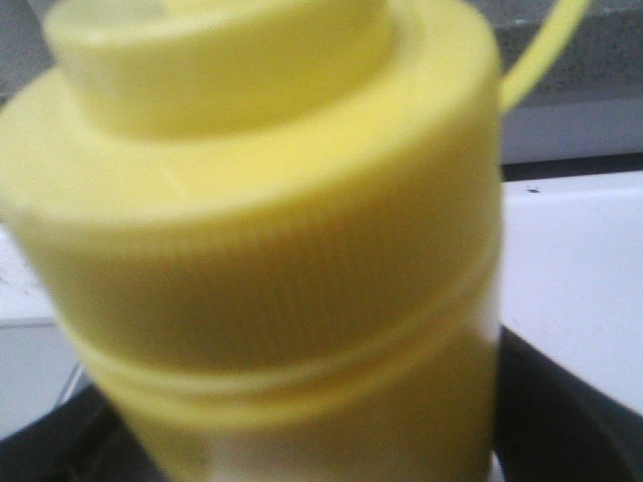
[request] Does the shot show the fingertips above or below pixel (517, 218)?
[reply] Below.
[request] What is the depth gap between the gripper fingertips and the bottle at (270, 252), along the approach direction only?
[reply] 90 mm.
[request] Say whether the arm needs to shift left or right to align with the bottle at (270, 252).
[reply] Left.
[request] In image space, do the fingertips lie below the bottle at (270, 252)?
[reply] Yes.
